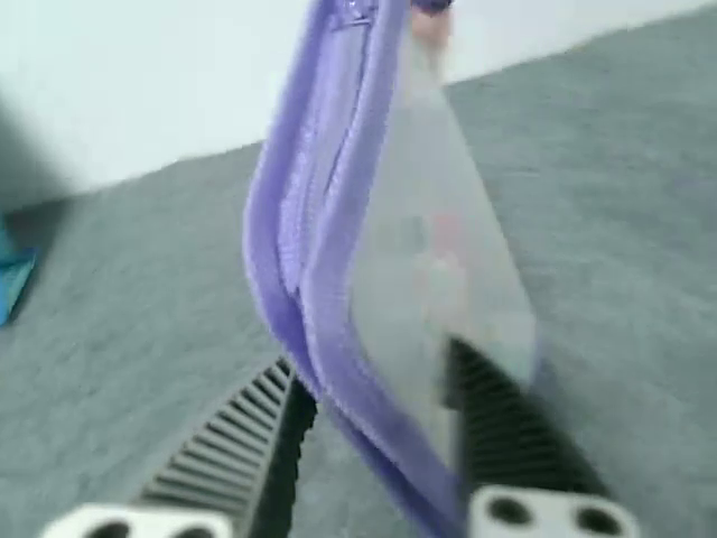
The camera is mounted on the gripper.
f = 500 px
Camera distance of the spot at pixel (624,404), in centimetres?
25.5 centimeters

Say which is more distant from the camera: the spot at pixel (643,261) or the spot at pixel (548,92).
The spot at pixel (548,92)

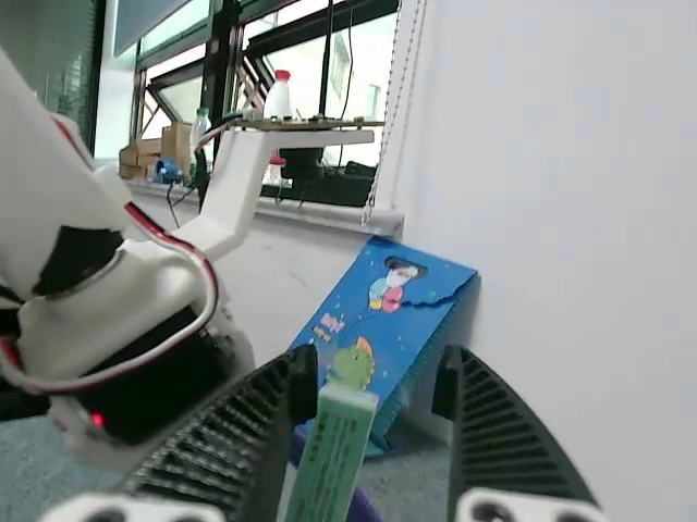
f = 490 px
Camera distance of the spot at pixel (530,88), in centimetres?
52.7 centimeters

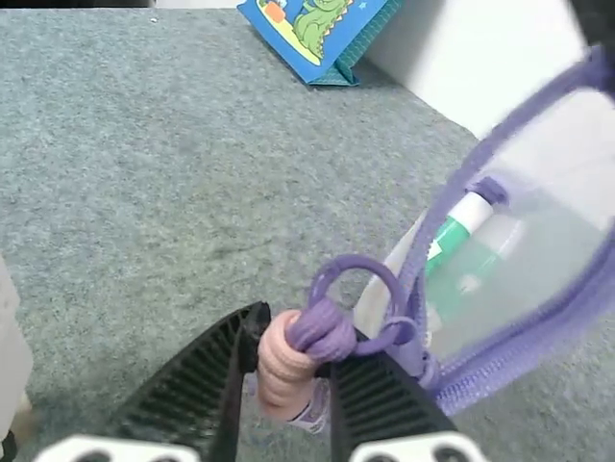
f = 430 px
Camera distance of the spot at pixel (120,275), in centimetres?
27.5 centimeters

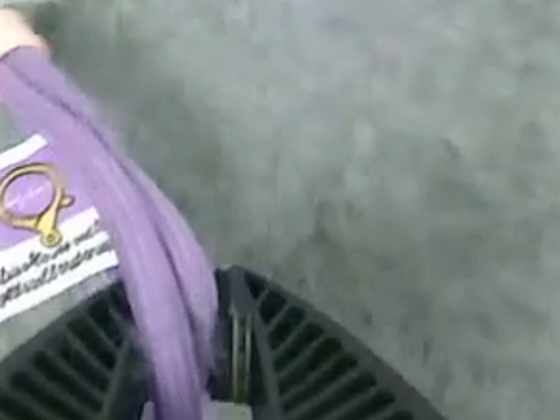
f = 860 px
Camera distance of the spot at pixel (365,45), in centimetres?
24.9 centimeters

